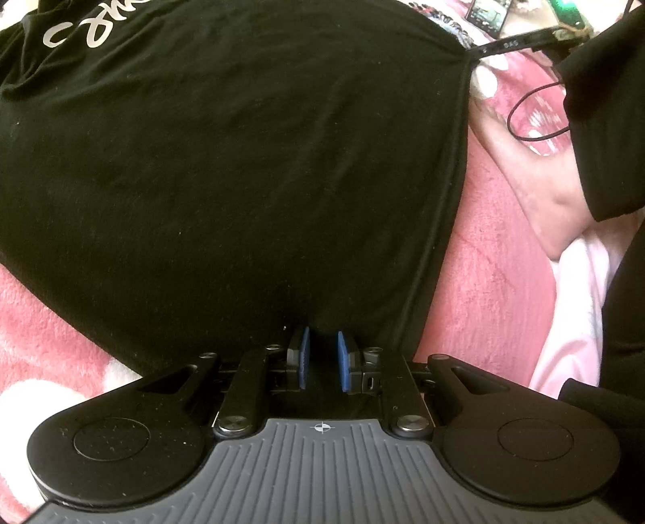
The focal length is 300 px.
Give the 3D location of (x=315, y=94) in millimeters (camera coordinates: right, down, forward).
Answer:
(-8, -120, 189)

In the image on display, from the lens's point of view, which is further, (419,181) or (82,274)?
(419,181)

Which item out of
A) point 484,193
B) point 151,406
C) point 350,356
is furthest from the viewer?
point 484,193

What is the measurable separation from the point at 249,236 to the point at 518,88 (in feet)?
1.498

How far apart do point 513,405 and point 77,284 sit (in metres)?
0.177

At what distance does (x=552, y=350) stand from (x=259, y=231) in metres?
0.272

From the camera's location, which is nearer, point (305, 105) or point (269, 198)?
point (269, 198)

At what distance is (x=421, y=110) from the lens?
0.749ft

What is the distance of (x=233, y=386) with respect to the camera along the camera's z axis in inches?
3.01

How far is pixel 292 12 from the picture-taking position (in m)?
0.204

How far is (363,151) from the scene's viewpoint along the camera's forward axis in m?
0.194

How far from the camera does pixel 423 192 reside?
8.09 inches

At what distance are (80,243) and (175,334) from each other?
69 mm

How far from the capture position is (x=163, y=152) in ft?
0.466

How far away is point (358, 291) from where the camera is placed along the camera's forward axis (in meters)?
0.170

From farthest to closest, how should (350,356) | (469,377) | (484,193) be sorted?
(484,193) → (350,356) → (469,377)

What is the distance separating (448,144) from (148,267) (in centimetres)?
24.1

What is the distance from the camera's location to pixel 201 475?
0.045 m

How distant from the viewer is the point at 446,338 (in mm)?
193

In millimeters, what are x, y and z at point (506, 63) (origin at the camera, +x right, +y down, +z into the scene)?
(295, -331, 345)

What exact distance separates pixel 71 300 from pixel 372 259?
166mm

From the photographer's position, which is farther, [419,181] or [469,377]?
[419,181]

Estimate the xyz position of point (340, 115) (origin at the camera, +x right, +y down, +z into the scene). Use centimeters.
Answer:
(1.0, -10.4, 19.3)
